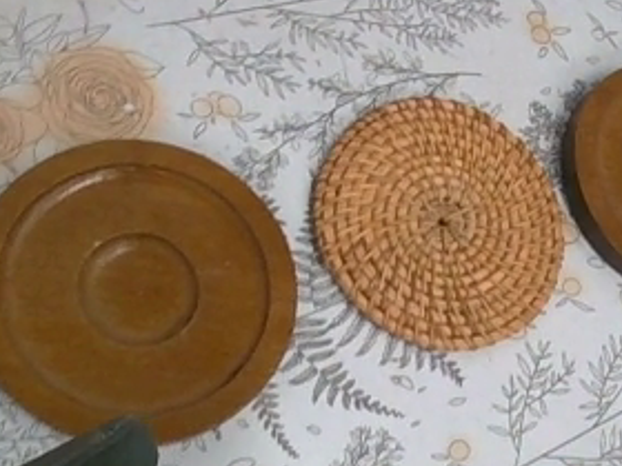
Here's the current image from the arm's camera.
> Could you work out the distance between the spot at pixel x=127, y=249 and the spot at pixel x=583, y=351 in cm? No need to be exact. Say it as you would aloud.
eighteen centimetres
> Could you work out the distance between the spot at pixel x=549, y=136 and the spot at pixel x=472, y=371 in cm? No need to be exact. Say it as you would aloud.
twelve centimetres
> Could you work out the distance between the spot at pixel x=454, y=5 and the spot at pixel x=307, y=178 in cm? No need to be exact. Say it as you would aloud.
eleven centimetres
